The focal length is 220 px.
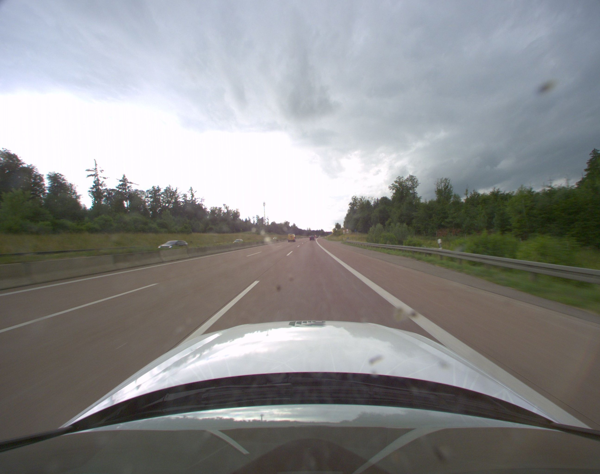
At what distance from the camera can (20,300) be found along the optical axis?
5909 millimetres

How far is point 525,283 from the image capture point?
6.07 m

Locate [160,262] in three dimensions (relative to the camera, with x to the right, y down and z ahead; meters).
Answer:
(-9.68, 1.80, 15.13)

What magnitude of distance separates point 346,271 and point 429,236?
4736 centimetres

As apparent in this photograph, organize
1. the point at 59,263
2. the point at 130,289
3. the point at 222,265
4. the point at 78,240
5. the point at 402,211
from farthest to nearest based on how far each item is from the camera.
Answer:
the point at 402,211
the point at 78,240
the point at 222,265
the point at 59,263
the point at 130,289

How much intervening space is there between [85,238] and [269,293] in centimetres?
4465

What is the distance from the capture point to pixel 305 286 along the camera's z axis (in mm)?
7018

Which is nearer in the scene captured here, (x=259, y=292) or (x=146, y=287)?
(x=259, y=292)

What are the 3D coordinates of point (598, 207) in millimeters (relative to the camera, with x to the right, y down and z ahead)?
(30882, -2868, 23549)

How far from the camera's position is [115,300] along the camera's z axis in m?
5.69

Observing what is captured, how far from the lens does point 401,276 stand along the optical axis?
8.48 meters

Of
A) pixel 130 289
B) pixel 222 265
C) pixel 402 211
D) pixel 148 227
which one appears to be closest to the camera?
pixel 130 289

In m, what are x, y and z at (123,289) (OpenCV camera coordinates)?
(-5.61, 1.65, 6.99)

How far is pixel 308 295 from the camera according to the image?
236 inches

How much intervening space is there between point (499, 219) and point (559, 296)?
38900mm

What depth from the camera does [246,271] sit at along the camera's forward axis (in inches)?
416

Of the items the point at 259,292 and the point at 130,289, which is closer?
the point at 259,292

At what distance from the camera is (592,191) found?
2510 centimetres

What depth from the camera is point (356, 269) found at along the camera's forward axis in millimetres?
10524

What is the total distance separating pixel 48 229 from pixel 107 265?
35.0 meters

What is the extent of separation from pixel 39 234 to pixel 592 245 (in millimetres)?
69330

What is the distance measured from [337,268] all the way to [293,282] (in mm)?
3909

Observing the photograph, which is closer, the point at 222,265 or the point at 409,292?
the point at 409,292
